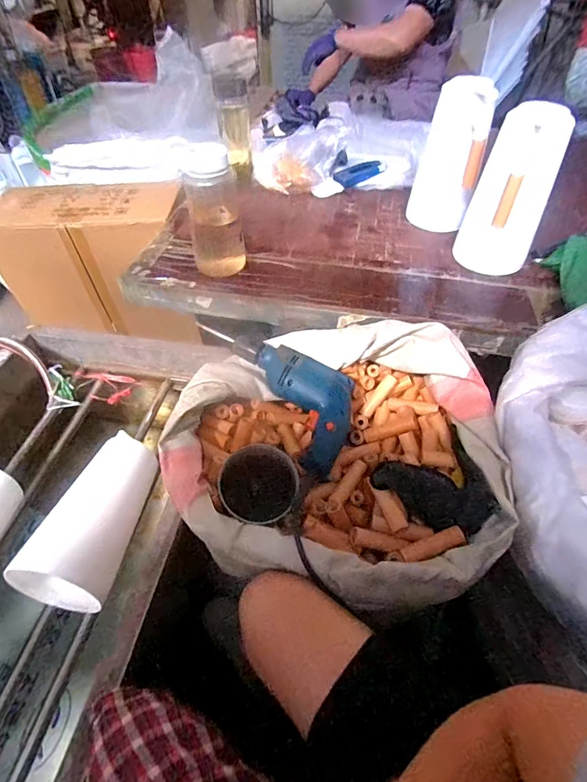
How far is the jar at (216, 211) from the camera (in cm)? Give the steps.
Opposite edges: (202, 142), (224, 278)
Real size ≈ 23.3 cm
Apparent size = √((224 − 202)² + (278 − 142)²) = 138 px
Focal length ≈ 420 px
Depth = focal length × real size / apparent size = 420 × 23.3 / 138 = 70.9 cm
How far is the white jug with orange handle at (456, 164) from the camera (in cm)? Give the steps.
Opposite edges: (476, 76), (430, 232)
Real size ≈ 32.4 cm
Apparent size = √((476 − 430)² + (232 − 76)²) = 163 px
Depth = focal length × real size / apparent size = 420 × 32.4 / 163 = 83.5 cm
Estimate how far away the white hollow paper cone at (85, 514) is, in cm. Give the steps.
Opposite edges: (152, 451), (37, 601)
Real size ≈ 28.2 cm
Apparent size = √((152 − 37)² + (601 − 451)²) = 189 px
Depth = focal length × real size / apparent size = 420 × 28.2 / 189 = 62.7 cm
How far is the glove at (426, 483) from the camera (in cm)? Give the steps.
Opposite edges: (383, 462), (471, 537)
Real size ≈ 15.3 cm
Apparent size = √((471 − 383)² + (537 − 462)²) = 116 px
Depth = focal length × real size / apparent size = 420 × 15.3 / 116 = 55.4 cm
